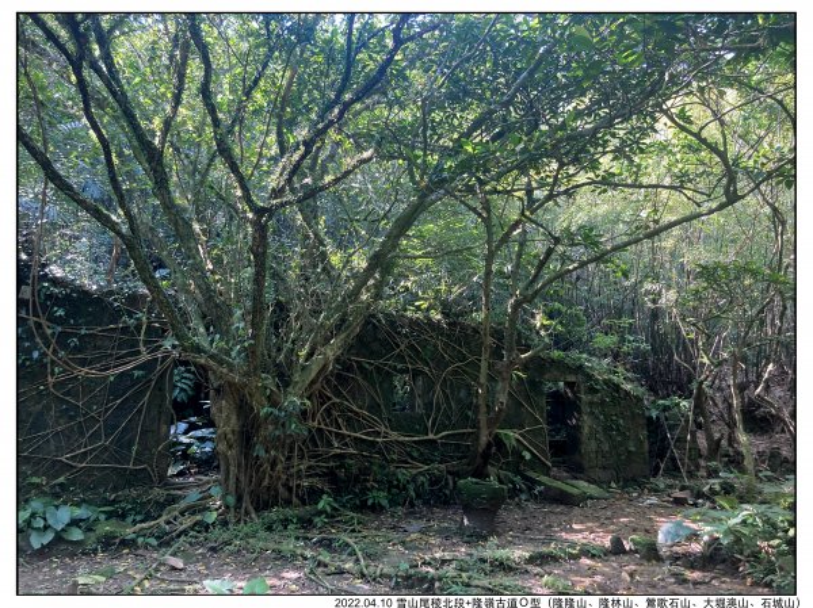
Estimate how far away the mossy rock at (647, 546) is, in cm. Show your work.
Edge pixels: (629, 537), (661, 559)
Physical size ≈ 29.7 cm
Size in pixels = √((661 − 629)² + (559 − 537)²) = 39 px
Focal length ≈ 620 px
Distance from the camera = focal length × physical size / size in pixels = 620 × 29.7 / 39 = 472.2 cm
